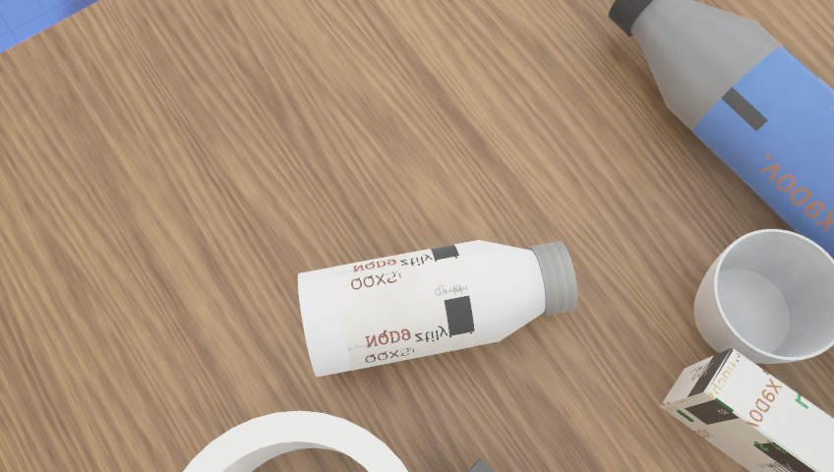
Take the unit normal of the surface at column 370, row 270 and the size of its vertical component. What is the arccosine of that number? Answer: roughly 38 degrees
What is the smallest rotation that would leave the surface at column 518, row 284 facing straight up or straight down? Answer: roughly 25 degrees
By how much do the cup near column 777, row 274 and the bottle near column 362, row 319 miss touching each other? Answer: roughly 2.1 inches
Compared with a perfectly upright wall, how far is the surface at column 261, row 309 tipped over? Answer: roughly 90 degrees
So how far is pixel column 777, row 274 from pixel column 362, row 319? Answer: roughly 7.3 inches
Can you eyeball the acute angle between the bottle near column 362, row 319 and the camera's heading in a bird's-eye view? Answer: roughly 77 degrees
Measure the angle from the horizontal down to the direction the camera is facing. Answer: roughly 72 degrees
